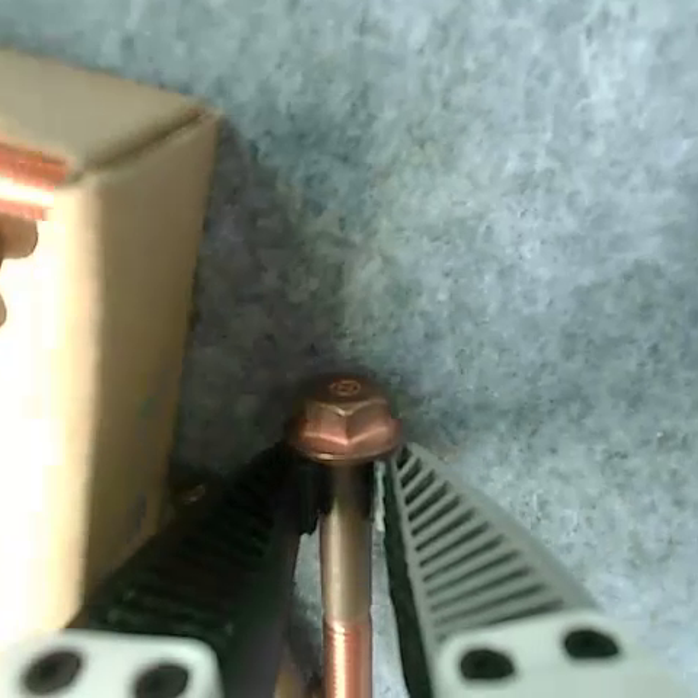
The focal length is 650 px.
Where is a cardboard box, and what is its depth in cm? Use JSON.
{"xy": [121, 364], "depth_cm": 7.6}
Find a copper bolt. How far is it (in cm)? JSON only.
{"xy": [342, 425], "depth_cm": 10.9}
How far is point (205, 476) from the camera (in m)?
0.133
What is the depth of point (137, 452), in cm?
9.5
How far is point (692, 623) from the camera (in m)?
0.152
